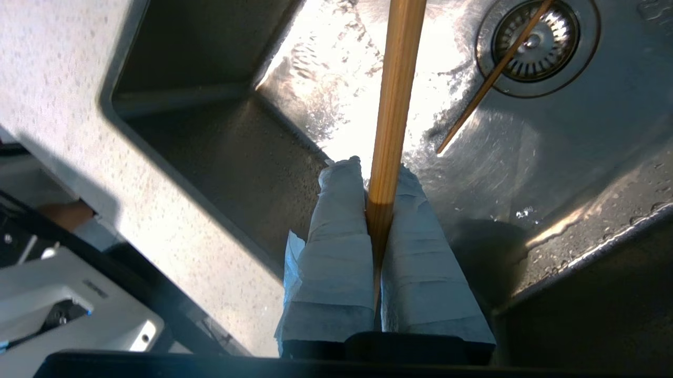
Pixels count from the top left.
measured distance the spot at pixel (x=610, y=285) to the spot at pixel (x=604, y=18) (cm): 28.3
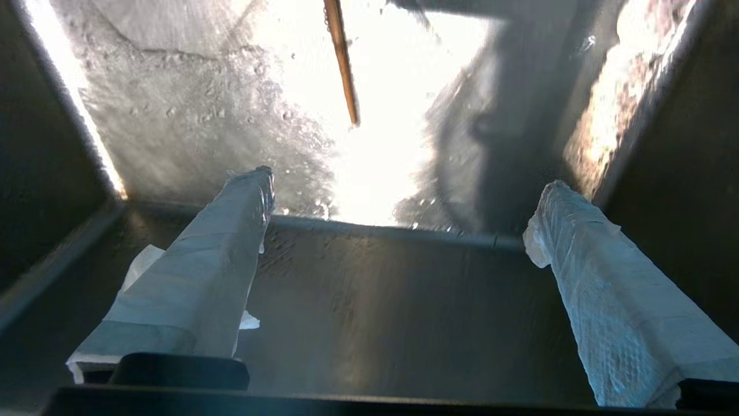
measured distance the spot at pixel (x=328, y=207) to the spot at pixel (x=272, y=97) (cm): 11.2
